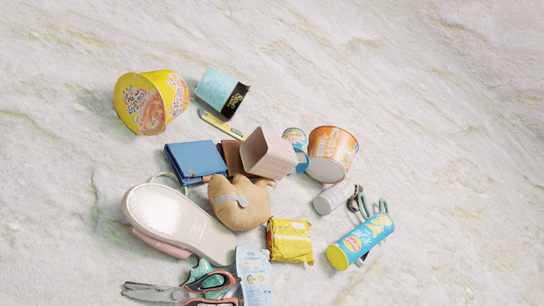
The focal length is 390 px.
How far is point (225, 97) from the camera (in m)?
0.95
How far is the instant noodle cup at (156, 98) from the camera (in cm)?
85.7
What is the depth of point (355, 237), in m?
1.00
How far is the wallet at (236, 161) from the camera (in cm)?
98.4
